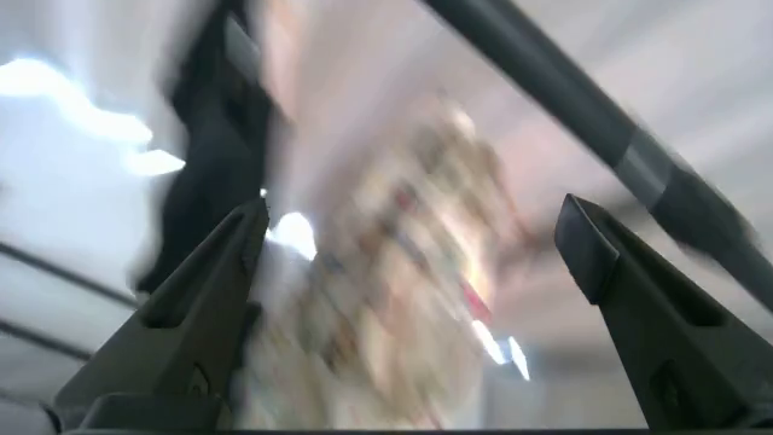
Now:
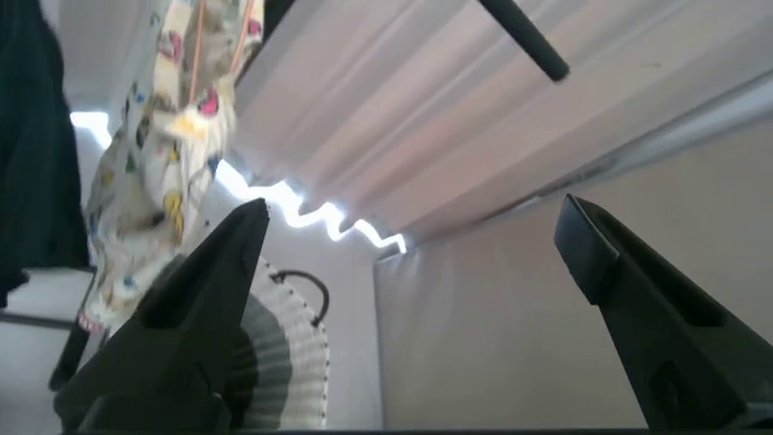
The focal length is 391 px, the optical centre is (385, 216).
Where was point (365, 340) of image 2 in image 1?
out of view
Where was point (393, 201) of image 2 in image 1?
[517, 306]
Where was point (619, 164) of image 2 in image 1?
out of view
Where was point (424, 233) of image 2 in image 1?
[547, 345]
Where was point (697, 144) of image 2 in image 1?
out of view
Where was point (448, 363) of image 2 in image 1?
out of view
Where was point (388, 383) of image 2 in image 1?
out of view
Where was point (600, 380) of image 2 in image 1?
out of view
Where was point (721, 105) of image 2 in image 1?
out of view
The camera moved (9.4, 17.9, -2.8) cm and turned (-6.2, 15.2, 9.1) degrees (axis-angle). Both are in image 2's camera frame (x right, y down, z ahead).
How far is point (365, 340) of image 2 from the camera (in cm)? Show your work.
Same point in image 1: out of view, so can't triangulate
Depth ~ 156.5 cm
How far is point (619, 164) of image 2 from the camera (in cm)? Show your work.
Same point in image 1: out of view, so can't triangulate
Depth ~ 118.7 cm
